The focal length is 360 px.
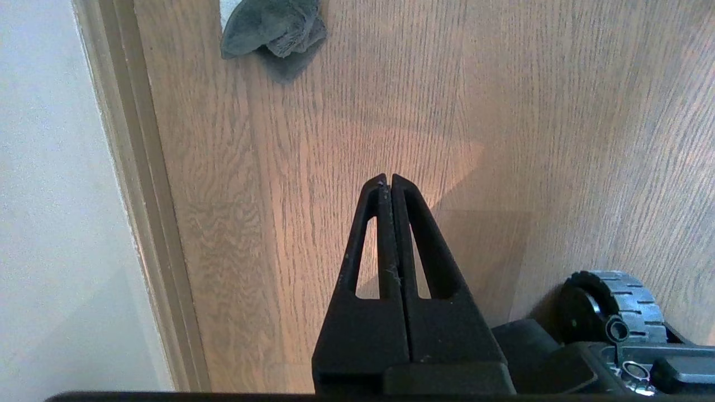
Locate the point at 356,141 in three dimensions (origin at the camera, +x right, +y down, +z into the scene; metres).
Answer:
(0.000, -0.085, 0.466)

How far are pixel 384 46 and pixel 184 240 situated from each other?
0.375m

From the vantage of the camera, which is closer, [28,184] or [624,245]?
[28,184]

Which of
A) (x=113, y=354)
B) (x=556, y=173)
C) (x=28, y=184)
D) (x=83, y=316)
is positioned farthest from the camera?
(x=556, y=173)

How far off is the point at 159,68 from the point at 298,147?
18.3 cm

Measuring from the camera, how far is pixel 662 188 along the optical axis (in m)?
0.487

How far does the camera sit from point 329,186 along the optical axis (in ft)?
1.610

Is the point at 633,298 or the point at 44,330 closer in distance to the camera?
the point at 44,330

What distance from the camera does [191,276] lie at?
21.46 inches

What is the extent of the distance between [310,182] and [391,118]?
0.441ft

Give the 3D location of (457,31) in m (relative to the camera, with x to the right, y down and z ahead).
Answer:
(0.116, -0.202, 0.414)

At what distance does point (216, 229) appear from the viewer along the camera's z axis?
20.22 inches

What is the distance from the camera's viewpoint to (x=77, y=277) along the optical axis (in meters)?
0.356

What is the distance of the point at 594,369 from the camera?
34.4 centimetres

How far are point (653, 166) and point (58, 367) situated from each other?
0.711 m

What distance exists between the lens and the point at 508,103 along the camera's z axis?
17.53 inches

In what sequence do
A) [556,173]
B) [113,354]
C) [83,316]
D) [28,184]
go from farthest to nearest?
1. [556,173]
2. [113,354]
3. [83,316]
4. [28,184]

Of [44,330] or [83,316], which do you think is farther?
[83,316]

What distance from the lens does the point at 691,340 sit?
1.937 feet

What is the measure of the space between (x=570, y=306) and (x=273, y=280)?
423 mm

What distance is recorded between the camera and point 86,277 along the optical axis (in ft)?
1.208

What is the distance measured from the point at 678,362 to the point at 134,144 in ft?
1.988

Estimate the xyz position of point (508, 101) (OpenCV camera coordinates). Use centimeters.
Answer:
(18.6, -13.0, 44.5)
